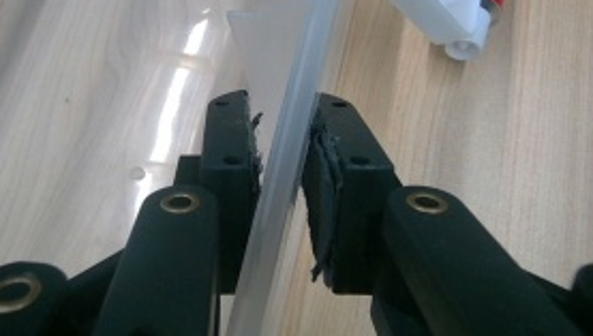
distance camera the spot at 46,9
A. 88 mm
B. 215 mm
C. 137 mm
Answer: B.
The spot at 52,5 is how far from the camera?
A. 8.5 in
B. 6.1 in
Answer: A.
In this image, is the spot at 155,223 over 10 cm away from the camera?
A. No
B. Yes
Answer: A.
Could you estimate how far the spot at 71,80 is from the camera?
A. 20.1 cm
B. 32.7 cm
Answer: A.
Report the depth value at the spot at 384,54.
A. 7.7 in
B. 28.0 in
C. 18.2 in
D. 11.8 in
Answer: A.
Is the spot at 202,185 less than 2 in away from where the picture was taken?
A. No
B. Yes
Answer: A.
